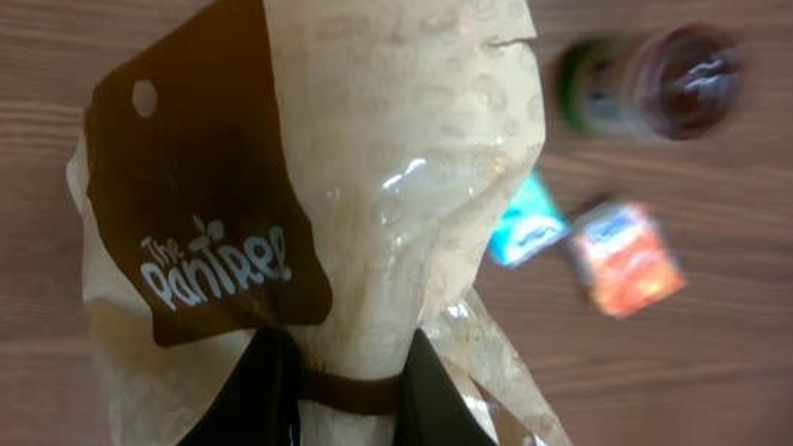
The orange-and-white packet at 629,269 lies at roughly 33.7 centimeters from the camera.
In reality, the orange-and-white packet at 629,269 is 6.2 centimeters wide.
